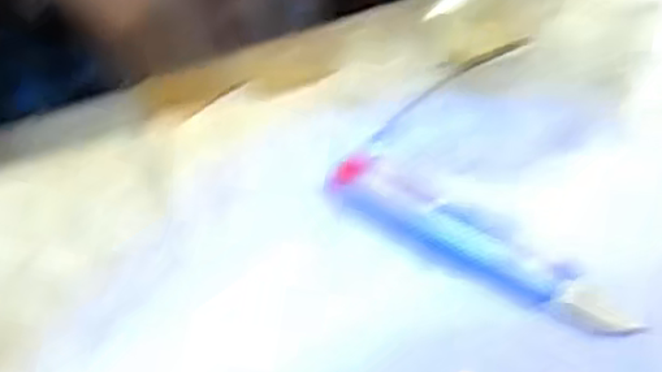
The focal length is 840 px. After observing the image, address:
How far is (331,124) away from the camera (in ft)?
1.474

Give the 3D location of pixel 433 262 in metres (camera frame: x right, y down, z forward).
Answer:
(0.050, 0.037, 0.411)

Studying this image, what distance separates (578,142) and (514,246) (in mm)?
71

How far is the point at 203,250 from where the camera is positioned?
427 mm

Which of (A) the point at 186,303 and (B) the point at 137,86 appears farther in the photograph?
(B) the point at 137,86

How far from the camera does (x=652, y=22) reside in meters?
0.467

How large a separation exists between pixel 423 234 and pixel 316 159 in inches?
2.70

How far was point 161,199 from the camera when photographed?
44.2 cm

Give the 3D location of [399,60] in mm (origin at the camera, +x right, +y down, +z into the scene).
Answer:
(38, -69, 466)

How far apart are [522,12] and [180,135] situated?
0.662 feet

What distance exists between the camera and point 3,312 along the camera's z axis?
42.2 centimetres

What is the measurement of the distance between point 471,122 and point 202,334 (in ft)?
0.582

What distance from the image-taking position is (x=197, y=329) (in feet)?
1.356

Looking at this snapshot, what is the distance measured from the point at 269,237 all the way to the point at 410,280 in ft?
0.243

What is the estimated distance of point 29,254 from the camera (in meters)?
0.432

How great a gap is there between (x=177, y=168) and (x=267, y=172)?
49 millimetres

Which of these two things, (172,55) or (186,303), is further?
(172,55)

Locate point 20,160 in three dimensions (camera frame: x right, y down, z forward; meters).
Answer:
(-0.169, -0.014, 0.463)

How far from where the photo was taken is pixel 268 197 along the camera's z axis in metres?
0.433

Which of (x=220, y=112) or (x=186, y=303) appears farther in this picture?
(x=220, y=112)

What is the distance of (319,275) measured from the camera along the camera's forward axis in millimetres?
417
